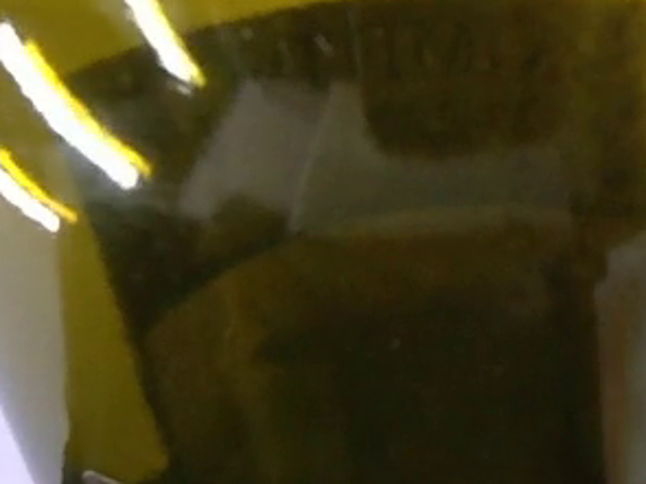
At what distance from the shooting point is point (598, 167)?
5.5 centimetres

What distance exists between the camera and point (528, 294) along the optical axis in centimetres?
5.6

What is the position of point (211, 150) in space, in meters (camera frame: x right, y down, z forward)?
(-0.006, -0.005, 0.058)

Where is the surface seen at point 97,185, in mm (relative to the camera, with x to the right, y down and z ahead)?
(-13, -3, 61)

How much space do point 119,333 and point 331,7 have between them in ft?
0.078

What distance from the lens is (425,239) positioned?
5.6cm

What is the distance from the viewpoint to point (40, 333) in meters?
0.067

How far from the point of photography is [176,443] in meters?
0.062

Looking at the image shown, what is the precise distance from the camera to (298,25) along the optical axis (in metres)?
0.056

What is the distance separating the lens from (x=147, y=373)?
0.062 m

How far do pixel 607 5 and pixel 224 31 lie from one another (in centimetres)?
2.2

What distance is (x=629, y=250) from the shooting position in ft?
0.182

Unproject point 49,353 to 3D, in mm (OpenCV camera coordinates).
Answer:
(-17, 8, 67)

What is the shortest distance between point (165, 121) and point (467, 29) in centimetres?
1.8

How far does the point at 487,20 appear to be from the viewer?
0.180ft

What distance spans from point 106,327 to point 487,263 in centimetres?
2.4
